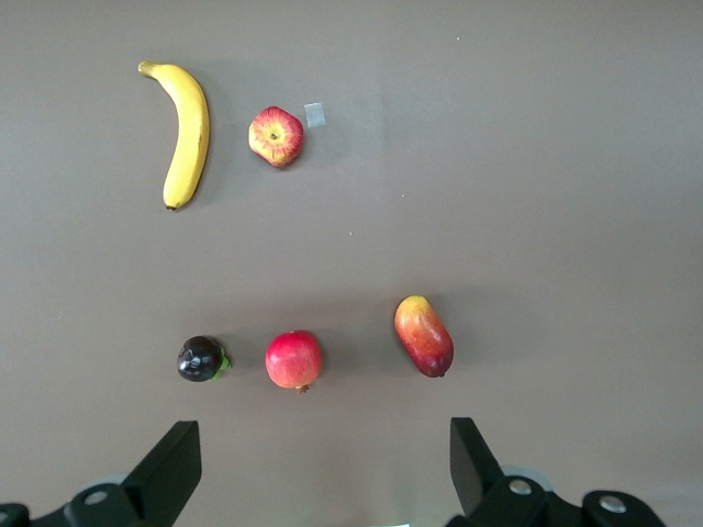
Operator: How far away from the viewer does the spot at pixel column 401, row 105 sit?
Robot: 57.4 cm.
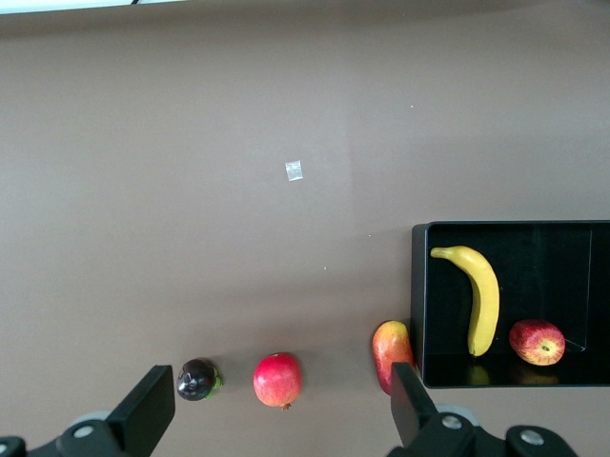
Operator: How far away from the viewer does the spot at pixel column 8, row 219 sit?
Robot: 60.4 cm.
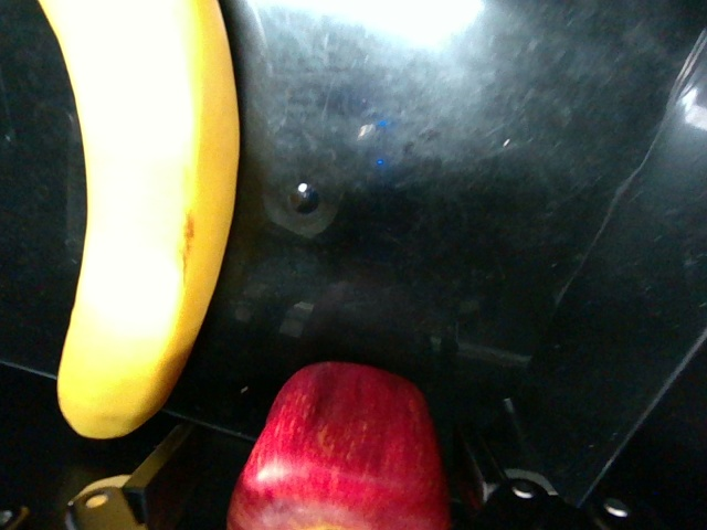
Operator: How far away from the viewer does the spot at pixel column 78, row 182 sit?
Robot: 14.7 cm.
